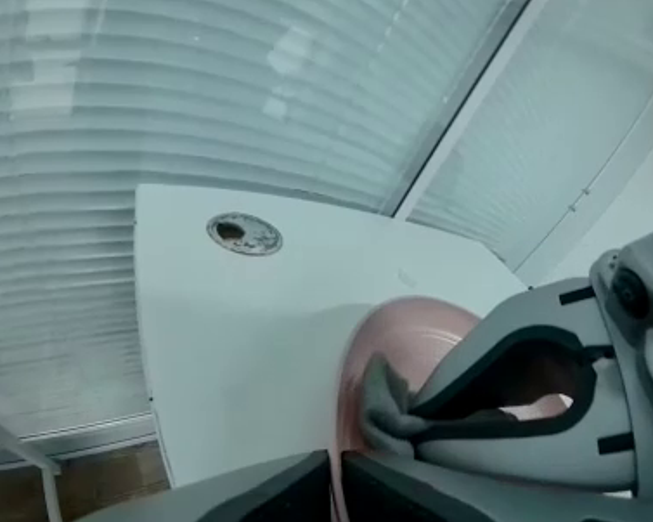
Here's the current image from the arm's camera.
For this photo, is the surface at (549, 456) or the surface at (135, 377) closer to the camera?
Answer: the surface at (549, 456)
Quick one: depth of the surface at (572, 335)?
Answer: 0.079 m
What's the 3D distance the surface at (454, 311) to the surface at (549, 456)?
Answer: 0.125 m
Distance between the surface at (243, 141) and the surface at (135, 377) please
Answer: 0.481 m
